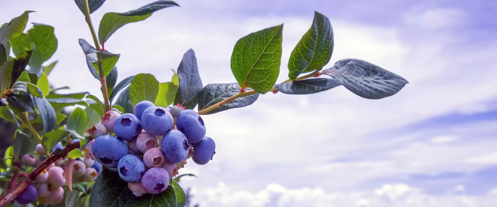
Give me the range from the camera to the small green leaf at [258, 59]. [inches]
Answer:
Approximately 9.3 in
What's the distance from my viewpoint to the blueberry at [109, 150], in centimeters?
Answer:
Approximately 22.3 cm
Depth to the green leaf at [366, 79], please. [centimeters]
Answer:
Approximately 25.0 cm
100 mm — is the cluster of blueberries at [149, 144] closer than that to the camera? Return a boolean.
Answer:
False
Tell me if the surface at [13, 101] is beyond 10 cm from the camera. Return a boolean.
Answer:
True
